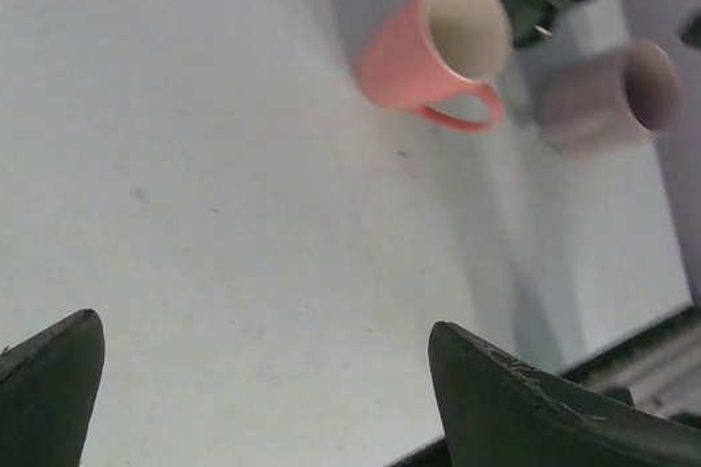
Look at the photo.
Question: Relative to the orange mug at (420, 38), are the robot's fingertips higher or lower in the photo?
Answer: lower

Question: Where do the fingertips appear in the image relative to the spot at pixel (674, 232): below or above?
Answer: below

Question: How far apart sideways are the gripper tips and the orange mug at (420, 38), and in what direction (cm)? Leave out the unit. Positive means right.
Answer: 10.8

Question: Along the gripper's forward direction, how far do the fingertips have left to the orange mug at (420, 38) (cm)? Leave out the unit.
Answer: 29.3

